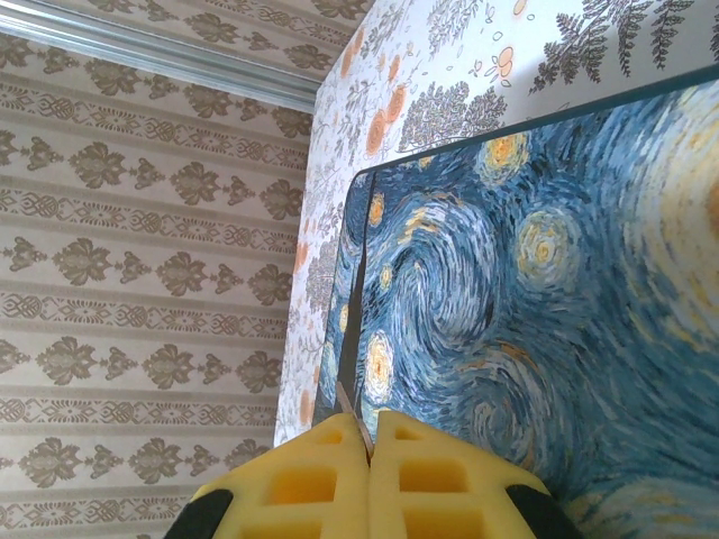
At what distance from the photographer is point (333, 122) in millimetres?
541

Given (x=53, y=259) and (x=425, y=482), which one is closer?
(x=425, y=482)

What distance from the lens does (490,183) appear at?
0.356 feet

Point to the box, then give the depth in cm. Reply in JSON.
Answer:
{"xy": [539, 258], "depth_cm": 9.0}

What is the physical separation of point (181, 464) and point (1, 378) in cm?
27.1

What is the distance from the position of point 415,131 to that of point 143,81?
1.764 ft

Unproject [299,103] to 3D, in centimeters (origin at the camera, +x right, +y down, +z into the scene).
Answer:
(-10.6, -27.6, 73.1)

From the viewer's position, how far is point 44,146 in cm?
61.3

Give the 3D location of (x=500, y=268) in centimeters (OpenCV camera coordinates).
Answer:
(3.2, 0.0, 10.0)

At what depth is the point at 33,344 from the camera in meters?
0.603

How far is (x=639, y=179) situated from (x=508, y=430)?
0.054 metres

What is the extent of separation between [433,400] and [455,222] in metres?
0.047

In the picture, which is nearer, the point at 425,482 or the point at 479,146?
the point at 425,482

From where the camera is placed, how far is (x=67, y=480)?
2.010 feet

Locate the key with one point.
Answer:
(348, 408)

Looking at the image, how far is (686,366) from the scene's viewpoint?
0.203 feet

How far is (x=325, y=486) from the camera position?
72 mm

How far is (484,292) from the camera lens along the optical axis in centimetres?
10.4

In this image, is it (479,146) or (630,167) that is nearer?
(630,167)
